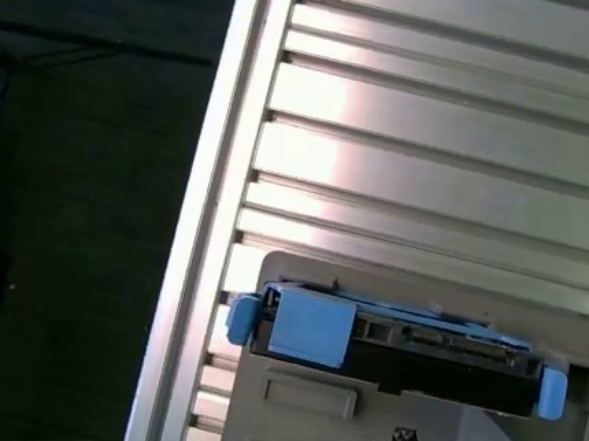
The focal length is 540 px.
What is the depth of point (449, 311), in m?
0.331
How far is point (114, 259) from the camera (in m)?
1.125
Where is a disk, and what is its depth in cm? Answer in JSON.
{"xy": [400, 351], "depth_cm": 18.7}
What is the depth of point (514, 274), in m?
0.340
